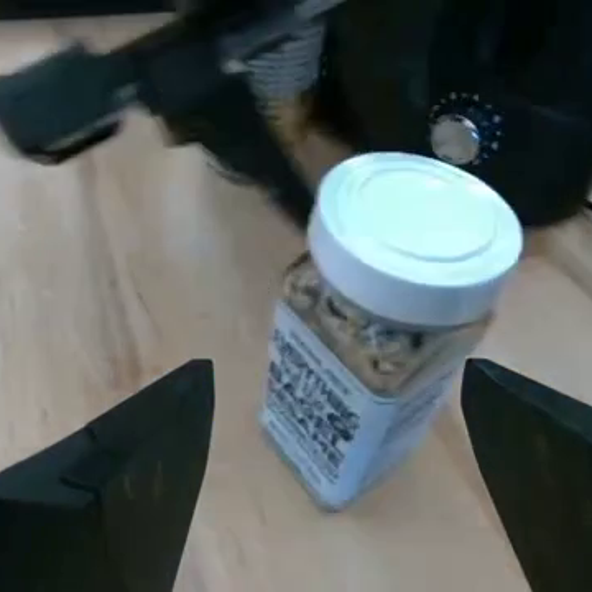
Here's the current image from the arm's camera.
**What's the left-right separation from the fingertips to the jar at pixel (395, 282)?**
11 mm to the right.

**My hand camera: how far up or down to the jar at pixel (395, 282) from my aim?**
19 mm up.

**What's the approach distance from the fingertips to the jar at pixel (395, 282)?**
Roughly 8 mm.

